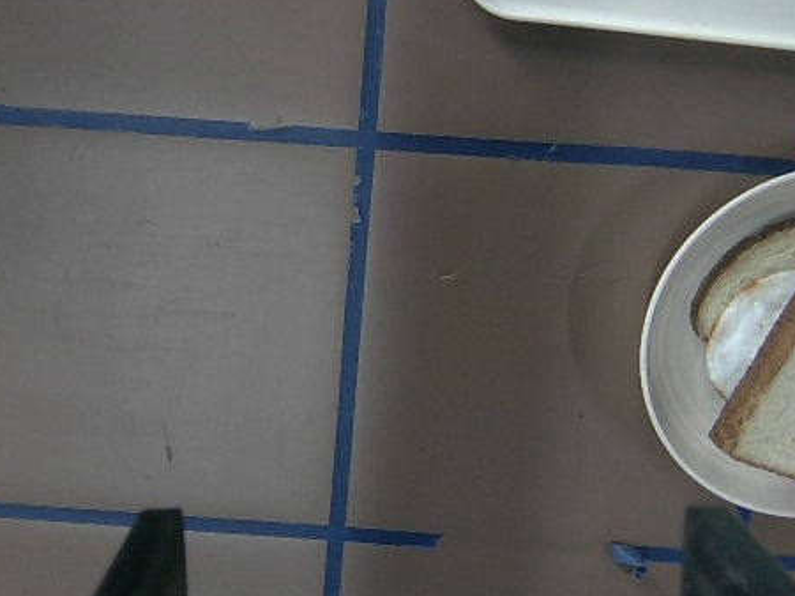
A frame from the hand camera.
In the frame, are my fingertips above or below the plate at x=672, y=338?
below

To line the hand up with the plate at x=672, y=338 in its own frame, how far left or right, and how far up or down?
right by 0.156 m, then down by 0.033 m

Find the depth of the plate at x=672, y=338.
approx. 0.454 m

